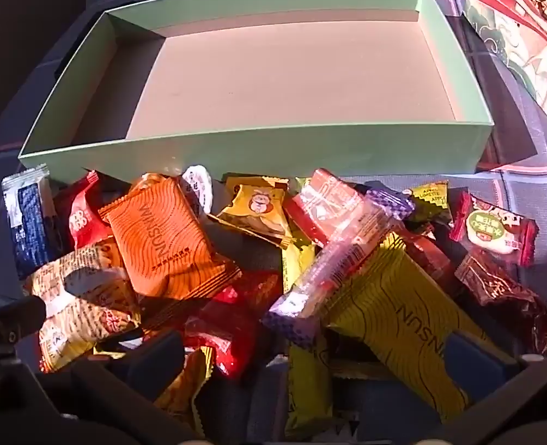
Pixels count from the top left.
- What's the range from the camera to the point at (259, 294)? Answer in inches.
- 10.0 inches.
- At what distance from the camera does the point at (198, 46) appear? Answer in inches.
- 17.1 inches.
- Could you estimate how much farther the point at (220, 151) is from the camera than the point at (175, 289)? Answer in inches.
- 2.1 inches.
- For the log: distance between the point at (445, 319) and the point at (259, 294)? Answer in inches.
- 4.5 inches.
- How far away does the point at (445, 319) sit from the point where this was shot? Answer in inches.
- 8.4 inches.
- Measured from the camera, is the point at (247, 101) farther than the point at (388, 425)? Write 1 for yes and 0 for no.
- 1
